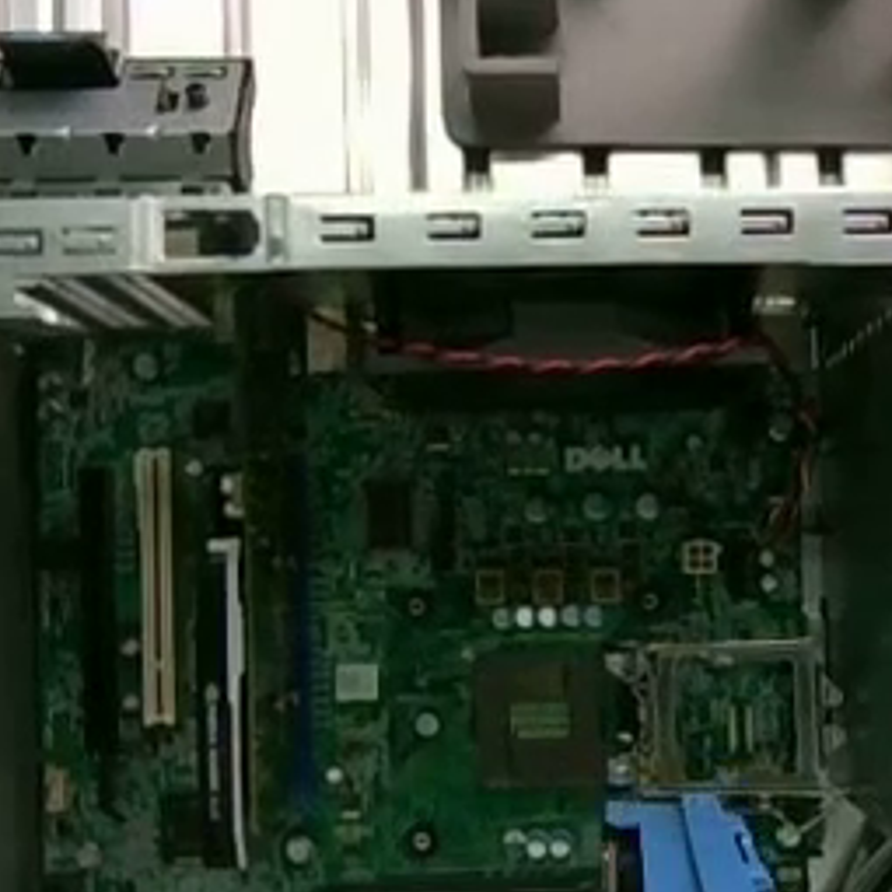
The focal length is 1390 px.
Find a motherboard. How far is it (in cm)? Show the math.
Pixel: (376, 613)
Opposite edges: (44, 734), (821, 715)
Size in the image = √((821 - 44)² + (734 - 715)²) = 777 px
Real size ≈ 24.4 cm
Distance = focal length · real size / size in the image = 1390 · 24.4 / 777 = 43.6 cm
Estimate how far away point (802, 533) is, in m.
0.452
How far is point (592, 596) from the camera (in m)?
0.442
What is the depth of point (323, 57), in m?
0.456
